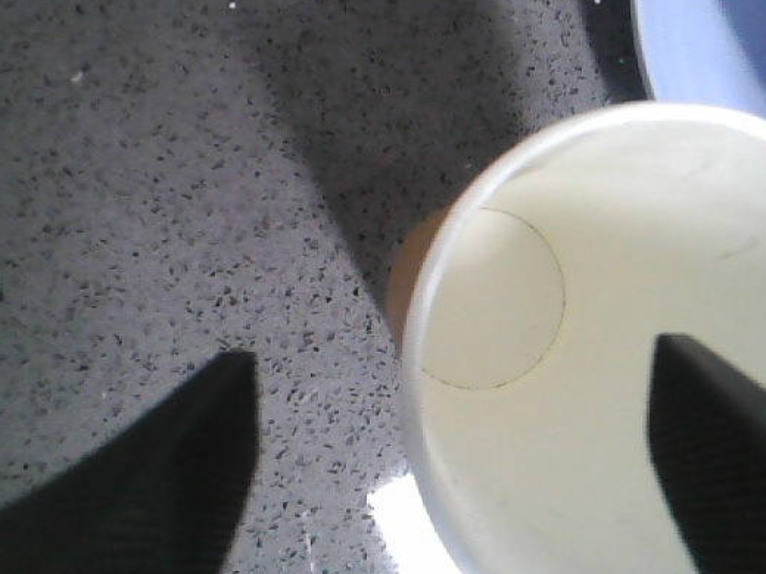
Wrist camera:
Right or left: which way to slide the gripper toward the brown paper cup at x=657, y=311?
right
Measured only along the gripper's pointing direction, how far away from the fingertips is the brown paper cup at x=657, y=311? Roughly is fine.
approximately 6 cm
